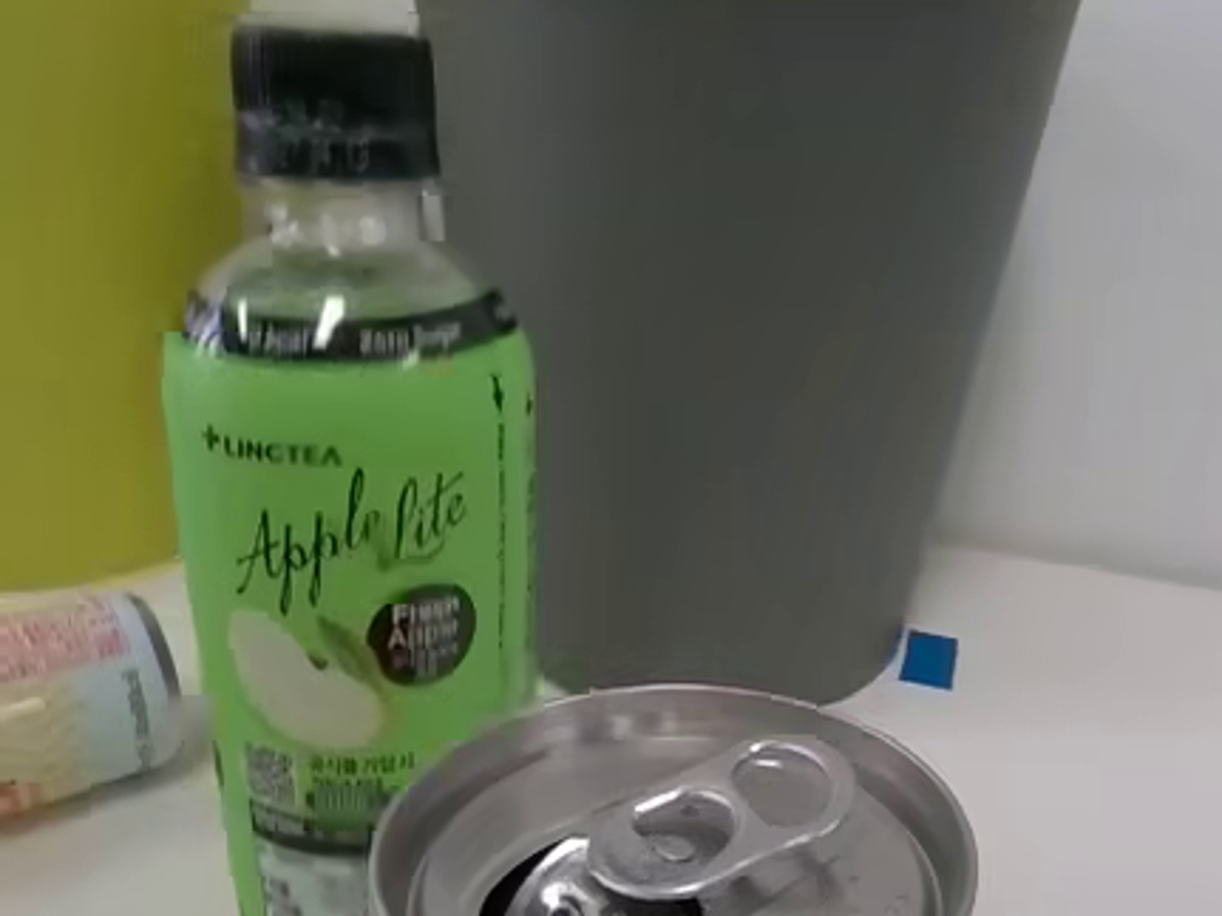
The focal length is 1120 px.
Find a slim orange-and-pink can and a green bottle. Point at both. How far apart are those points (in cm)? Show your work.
Slim orange-and-pink can: at (72, 707), depth ≈ 29.1 cm
Green bottle: at (355, 616), depth ≈ 18.0 cm
Gap across the image ≈ 11.1 cm
Depth gap = 29.1 − 18.0 = 11.1 cm
Straight-line distance = √(gap across the image² + depth gap²) = √(11.1² + 11.1²) = 15.7 cm
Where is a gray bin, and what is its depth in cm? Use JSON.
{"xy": [764, 304], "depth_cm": 29.2}
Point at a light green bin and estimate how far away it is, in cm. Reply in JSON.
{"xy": [100, 216], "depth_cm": 37.1}
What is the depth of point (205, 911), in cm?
28.0
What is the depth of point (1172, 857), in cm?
32.3
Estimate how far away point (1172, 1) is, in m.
0.395
